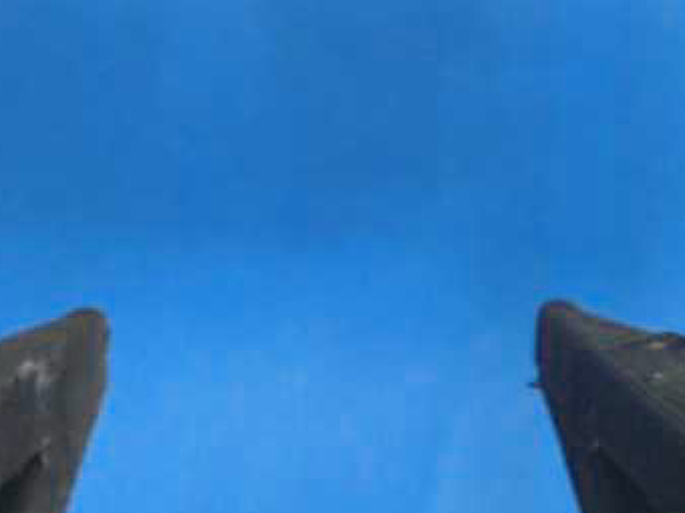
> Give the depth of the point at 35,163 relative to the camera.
0.240 m
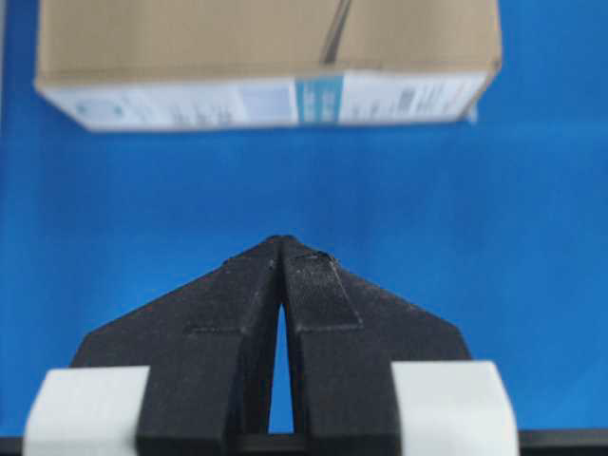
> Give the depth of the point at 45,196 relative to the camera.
0.328 m
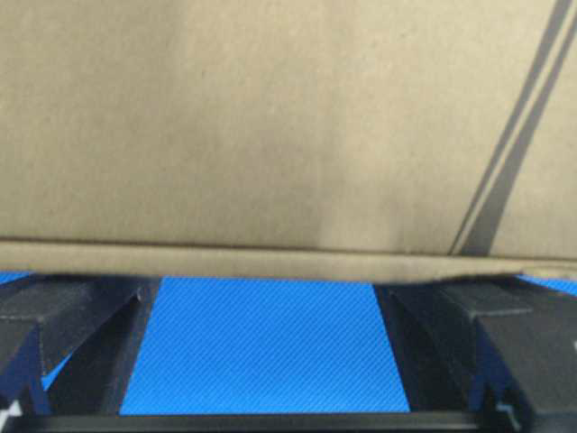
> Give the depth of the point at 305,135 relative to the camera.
0.084 m
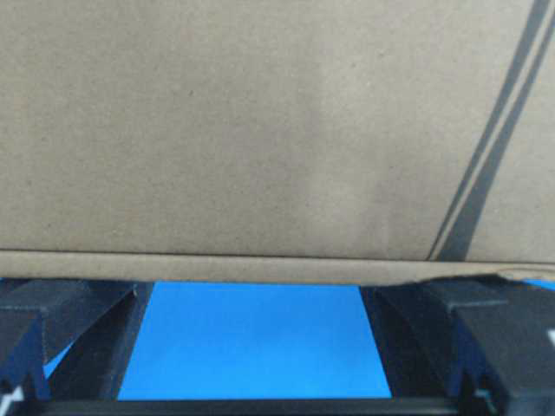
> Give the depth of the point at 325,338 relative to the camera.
0.229 m
